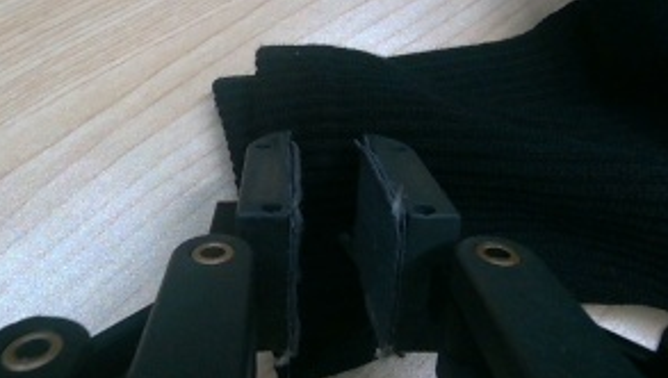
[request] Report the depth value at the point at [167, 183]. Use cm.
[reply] around 12.0cm
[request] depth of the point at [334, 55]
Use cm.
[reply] around 11.0cm
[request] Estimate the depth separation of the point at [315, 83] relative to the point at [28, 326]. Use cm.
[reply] around 4.8cm
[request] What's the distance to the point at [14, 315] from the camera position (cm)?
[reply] around 10.4cm
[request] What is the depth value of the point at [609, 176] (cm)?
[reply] around 12.5cm
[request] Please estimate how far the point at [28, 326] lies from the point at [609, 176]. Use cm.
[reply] around 12.4cm
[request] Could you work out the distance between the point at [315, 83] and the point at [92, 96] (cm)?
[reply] around 6.5cm
